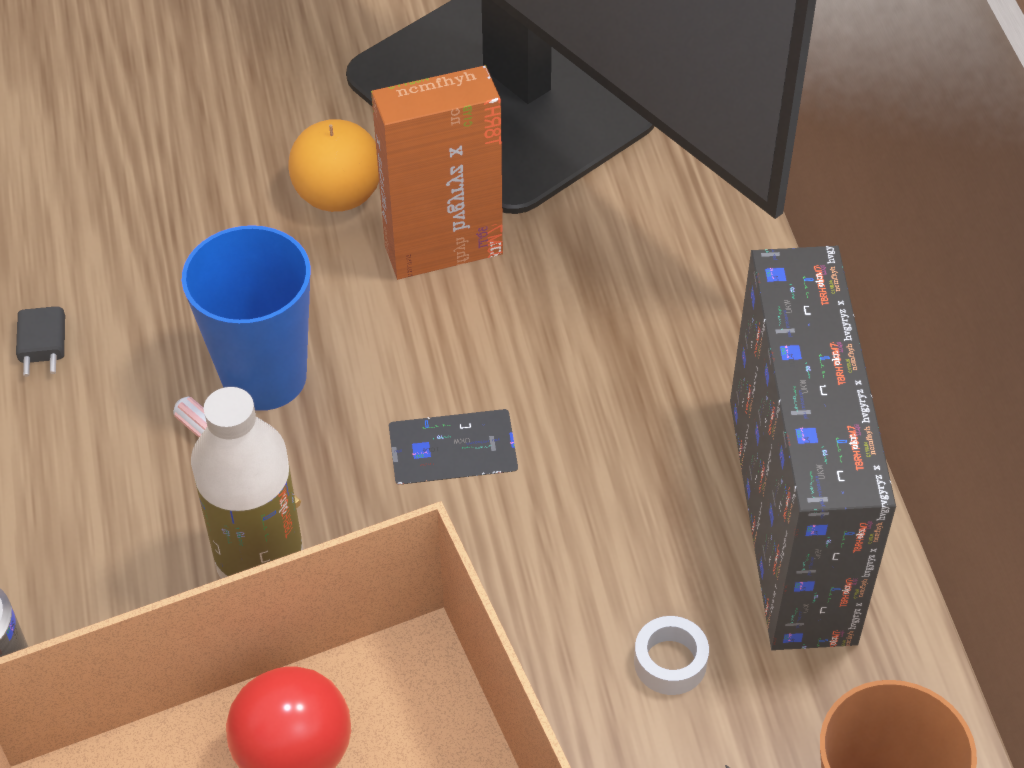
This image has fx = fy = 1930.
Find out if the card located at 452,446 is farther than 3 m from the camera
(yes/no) No
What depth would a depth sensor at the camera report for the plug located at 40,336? 1.40 m
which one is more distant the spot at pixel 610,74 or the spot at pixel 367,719 The spot at pixel 610,74
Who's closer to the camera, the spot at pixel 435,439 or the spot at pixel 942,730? The spot at pixel 942,730
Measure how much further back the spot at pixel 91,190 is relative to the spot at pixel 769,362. 0.31 m
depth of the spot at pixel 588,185 1.50 m
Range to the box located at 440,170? 1.37 m
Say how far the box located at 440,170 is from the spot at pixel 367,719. 0.39 m
